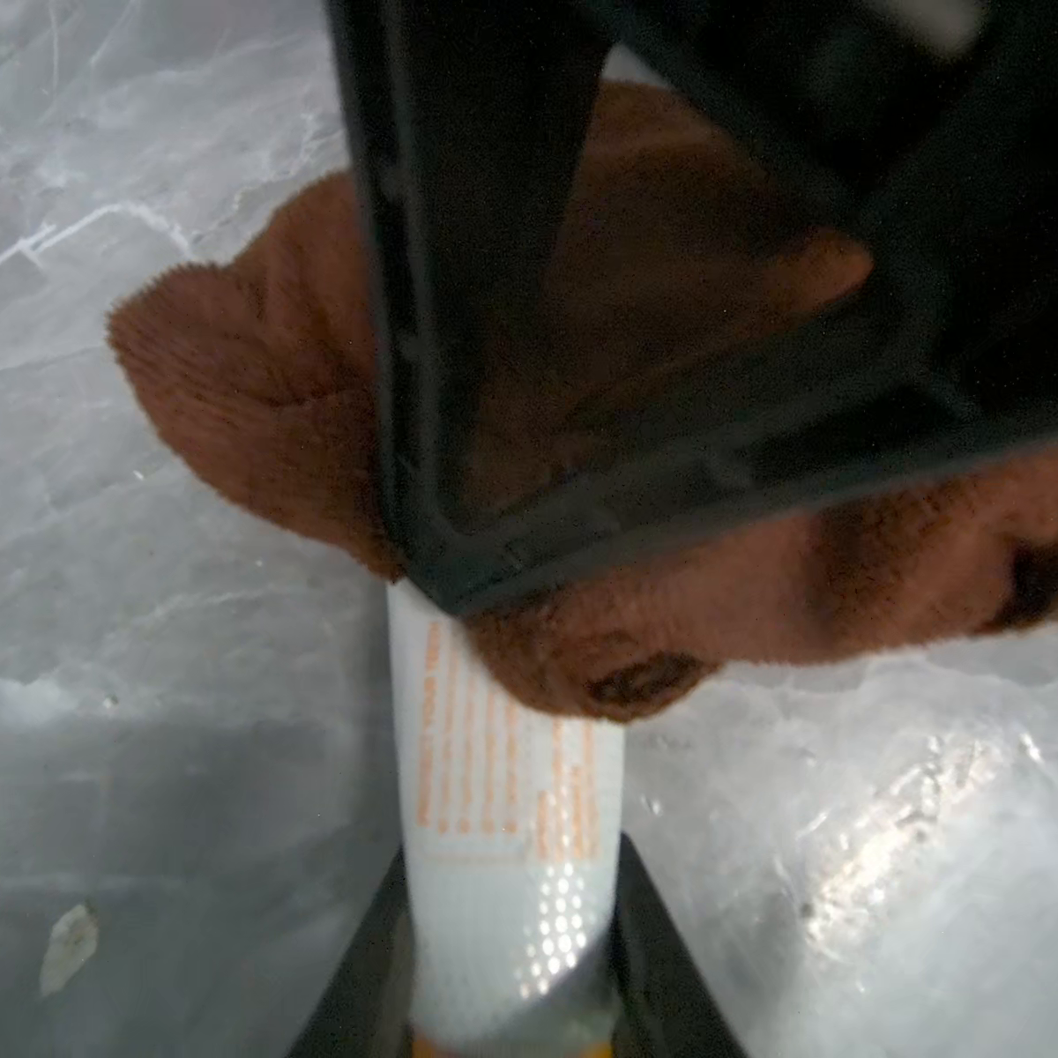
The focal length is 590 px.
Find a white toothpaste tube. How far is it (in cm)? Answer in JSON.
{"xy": [507, 773], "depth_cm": 8.0}
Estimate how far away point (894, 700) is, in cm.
9.8
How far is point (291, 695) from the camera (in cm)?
10.5
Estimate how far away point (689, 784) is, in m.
0.097
